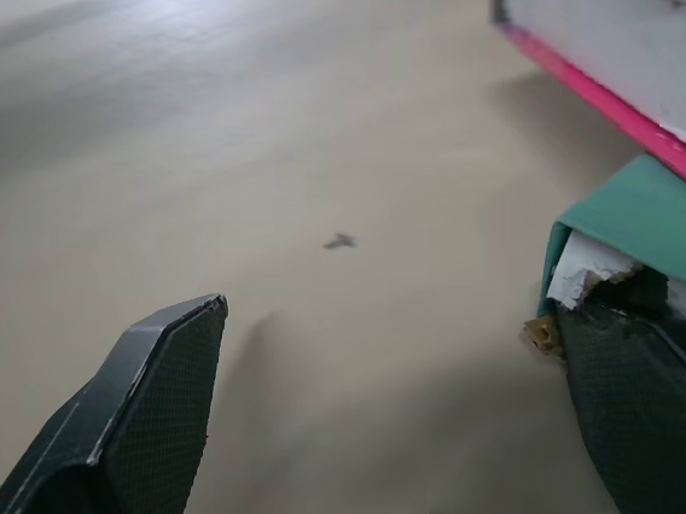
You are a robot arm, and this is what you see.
Given the point at (349, 320) and the point at (667, 362), return the one closer to the camera. Answer: the point at (667, 362)
What's the difference between how far the point at (291, 311) is and how far the point at (396, 418) is from the camera? Answer: approx. 0.022 m
Is the point at (661, 127) more than 0.05 m from where the picture was taken? Yes or no? Answer: yes
Please report the distance between the lens and the point at (457, 387). Answer: approx. 0.095 m
What is the distance between the camera and the point at (330, 475)? Answer: approx. 0.086 m
